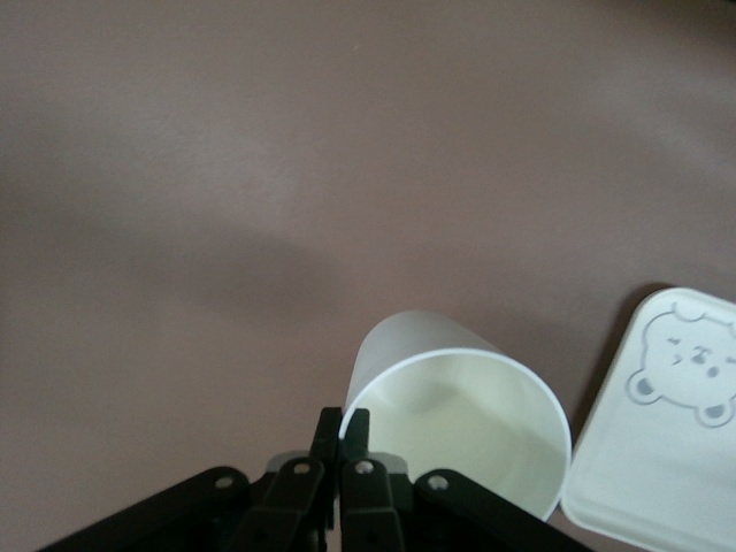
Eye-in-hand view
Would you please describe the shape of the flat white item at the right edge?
Rectangular with rounded corners
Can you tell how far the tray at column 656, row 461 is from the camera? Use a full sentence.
From the viewpoint of this photo, the tray at column 656, row 461 is 38.0 cm away.
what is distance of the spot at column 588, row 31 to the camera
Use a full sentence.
The depth of the spot at column 588, row 31 is 34.2 cm.
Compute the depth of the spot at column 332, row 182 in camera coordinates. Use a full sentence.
The spot at column 332, row 182 sits 36.7 cm from the camera.
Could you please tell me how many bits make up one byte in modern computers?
Eight bits
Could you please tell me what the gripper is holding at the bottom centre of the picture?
It is a white cup, gripped by its rim.
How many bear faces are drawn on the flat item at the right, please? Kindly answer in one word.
One
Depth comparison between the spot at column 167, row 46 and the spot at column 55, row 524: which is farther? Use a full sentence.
Ranking the spot at column 167, row 46 and the spot at column 55, row 524 by depth, the farther comes out as the spot at column 55, row 524.
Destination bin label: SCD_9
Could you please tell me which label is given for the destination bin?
The destination bin label is SCD_9.
